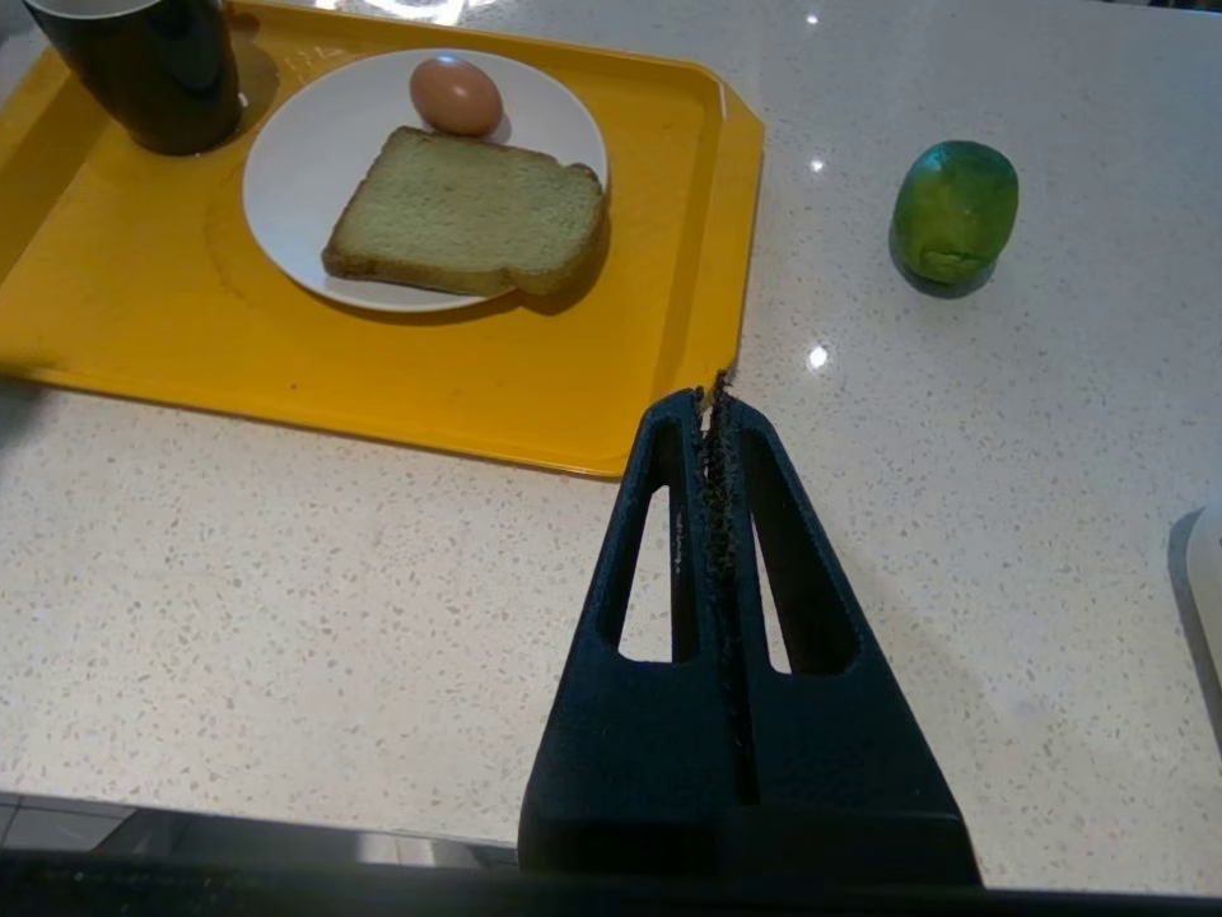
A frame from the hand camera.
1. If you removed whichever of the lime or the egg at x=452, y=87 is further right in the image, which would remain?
the egg
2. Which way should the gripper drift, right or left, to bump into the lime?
right
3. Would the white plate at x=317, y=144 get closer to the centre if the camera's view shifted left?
yes
